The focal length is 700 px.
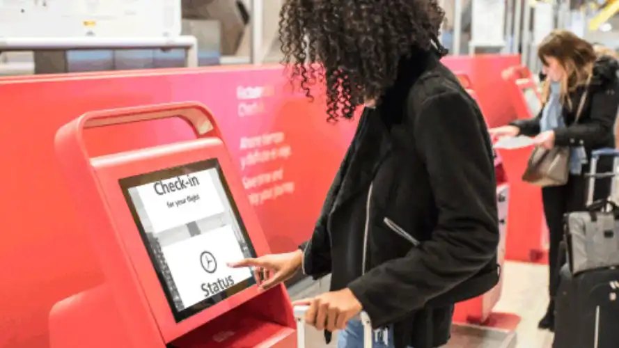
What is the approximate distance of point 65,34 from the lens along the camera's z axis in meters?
2.04

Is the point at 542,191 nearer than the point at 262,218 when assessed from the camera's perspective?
No

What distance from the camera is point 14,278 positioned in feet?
5.56

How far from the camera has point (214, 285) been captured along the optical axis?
5.36ft

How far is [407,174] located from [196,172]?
62 cm

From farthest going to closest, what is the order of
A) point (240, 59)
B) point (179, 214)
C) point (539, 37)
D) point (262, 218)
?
point (539, 37) → point (240, 59) → point (262, 218) → point (179, 214)

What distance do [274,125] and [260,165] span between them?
0.19m

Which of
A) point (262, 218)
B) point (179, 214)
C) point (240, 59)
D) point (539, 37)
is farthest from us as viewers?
point (539, 37)

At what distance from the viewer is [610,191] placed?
3635 mm

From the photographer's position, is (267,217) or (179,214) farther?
(267,217)

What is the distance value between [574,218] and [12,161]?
89.2 inches

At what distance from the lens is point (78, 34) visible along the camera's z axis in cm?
209

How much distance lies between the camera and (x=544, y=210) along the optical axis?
12.2 ft

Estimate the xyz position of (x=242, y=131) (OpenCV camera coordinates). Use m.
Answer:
(-0.25, -0.16, 2.63)

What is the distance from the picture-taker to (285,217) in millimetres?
3012

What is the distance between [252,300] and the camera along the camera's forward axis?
6.07 feet

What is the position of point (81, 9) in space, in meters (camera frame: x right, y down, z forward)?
(-0.68, -0.49, 2.09)

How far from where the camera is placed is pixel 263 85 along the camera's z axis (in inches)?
109

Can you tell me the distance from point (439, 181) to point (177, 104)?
0.79 metres

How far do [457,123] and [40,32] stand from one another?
1.30 metres

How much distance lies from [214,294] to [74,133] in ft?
1.58

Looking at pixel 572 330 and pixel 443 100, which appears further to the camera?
pixel 572 330

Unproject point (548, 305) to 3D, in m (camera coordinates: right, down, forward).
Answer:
(1.32, 0.73, 3.89)
